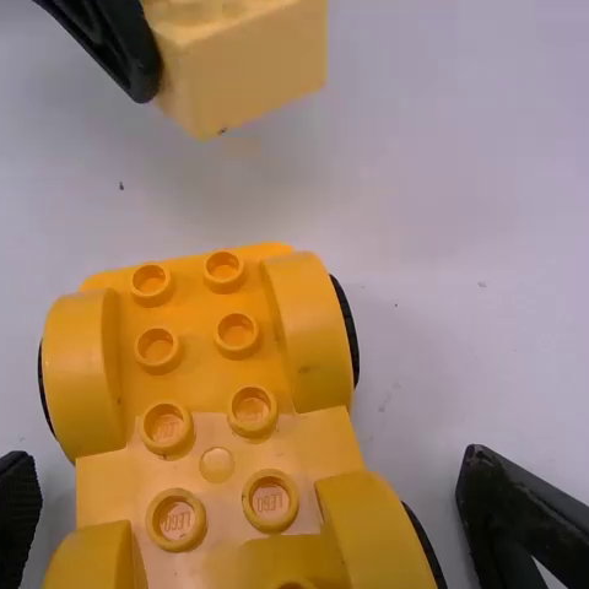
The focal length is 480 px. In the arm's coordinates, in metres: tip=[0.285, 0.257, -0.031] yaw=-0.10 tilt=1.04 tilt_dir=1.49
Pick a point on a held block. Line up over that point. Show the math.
Held block: at (248, 60)
Where the gripper would land: (246, 476)
Error right in the image ≈ 0.003 m
Error up in the image ≈ 0.066 m
Image right, in the arm's axes = (cos(yaw), sin(yaw)) = (cos(-0.10), sin(-0.10)) = (0.995, -0.100)
Image up, in the arm's axes = (-sin(yaw), cos(yaw)) = (0.100, 0.995)
Move = error right · image right + error up · image up = 0.003 · (0.995, -0.100) + 0.066 · (0.100, 0.995) = (0.010, 0.065) m
Target = tip + move = (0.285, 0.257) + (0.010, 0.065) = (0.295, 0.322) m
Length of the move = √(0.010² + 0.065²) = 0.066 m
Lined up already (within 0.02 m)? 0.066 ≥ 0.02, so no
